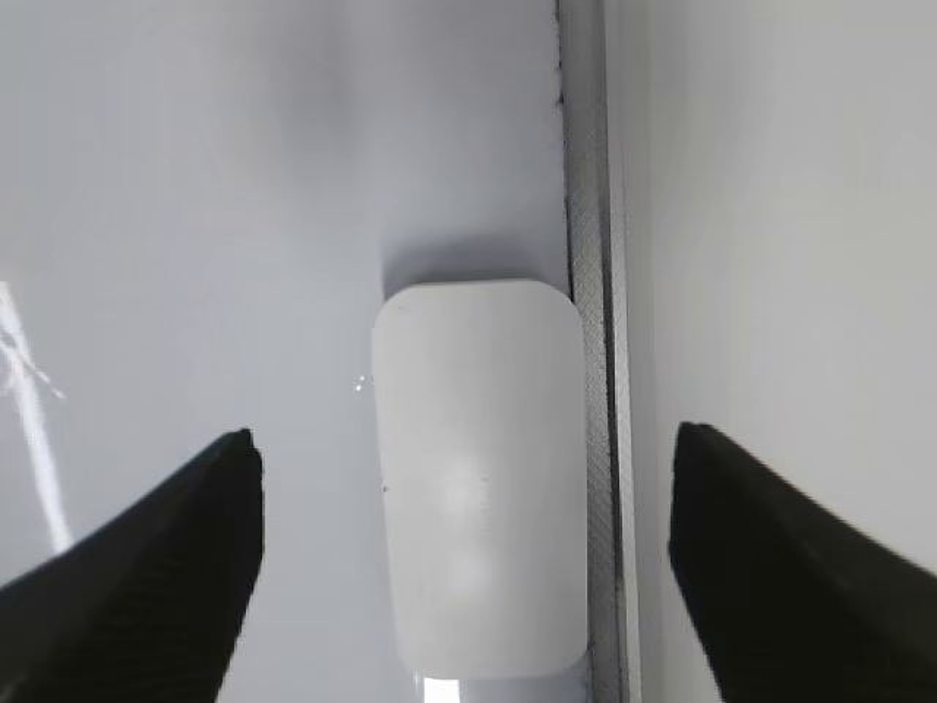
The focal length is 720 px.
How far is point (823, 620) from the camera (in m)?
0.074
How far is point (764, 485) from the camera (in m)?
0.096
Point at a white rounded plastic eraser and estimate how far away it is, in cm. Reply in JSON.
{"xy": [479, 366], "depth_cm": 21.5}
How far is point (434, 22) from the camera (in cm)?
20.1
